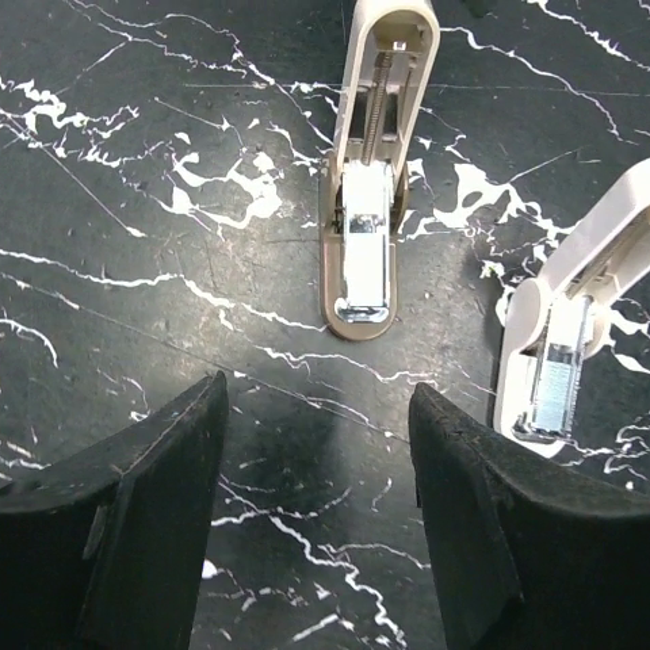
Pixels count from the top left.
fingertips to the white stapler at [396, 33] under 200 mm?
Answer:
Yes.
